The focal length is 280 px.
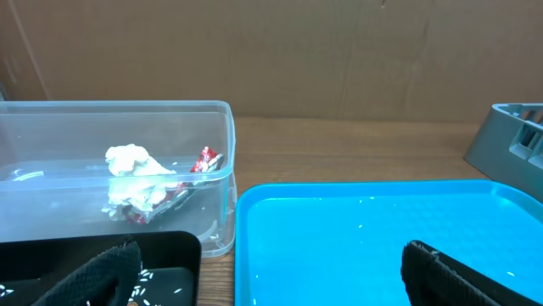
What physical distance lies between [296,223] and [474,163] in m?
0.358

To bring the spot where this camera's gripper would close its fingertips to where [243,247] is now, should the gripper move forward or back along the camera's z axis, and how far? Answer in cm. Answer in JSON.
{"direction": "forward", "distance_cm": 19.7}

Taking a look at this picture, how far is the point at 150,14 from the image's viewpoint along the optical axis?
0.512m

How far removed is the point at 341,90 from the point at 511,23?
1.166 ft

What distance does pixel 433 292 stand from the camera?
0.259ft

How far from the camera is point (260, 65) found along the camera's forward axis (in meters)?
0.567

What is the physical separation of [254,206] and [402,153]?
0.311 m

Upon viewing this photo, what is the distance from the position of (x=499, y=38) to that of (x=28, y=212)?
0.805m

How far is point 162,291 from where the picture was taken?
25.1 cm

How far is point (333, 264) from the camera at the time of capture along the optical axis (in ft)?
0.946

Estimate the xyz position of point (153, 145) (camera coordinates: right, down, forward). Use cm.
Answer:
(-18.0, -1.2, 41.8)

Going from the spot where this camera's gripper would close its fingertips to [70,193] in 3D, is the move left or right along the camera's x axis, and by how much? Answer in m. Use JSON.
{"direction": "left", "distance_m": 0.167}

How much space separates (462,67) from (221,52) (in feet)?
1.690

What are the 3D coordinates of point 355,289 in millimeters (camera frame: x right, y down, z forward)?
(80, 131, 265)

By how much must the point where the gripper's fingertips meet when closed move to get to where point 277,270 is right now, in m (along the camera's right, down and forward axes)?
(0.007, 0.085, 0.184)

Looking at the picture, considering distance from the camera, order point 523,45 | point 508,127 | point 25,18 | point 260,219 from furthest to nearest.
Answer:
1. point 523,45
2. point 25,18
3. point 508,127
4. point 260,219

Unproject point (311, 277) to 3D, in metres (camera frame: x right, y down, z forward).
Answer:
(0.039, 0.123, 0.274)

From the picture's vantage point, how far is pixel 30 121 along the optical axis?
38.4 centimetres

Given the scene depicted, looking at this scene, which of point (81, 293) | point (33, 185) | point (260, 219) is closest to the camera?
point (81, 293)

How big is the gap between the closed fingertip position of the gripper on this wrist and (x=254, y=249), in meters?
0.217

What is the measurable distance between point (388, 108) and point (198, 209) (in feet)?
1.701

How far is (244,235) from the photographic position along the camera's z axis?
12.34 inches

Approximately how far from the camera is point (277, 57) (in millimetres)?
559

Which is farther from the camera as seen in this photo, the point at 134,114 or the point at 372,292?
the point at 134,114

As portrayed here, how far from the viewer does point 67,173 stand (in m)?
0.401

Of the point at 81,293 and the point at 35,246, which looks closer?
the point at 81,293

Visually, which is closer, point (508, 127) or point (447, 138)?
point (508, 127)
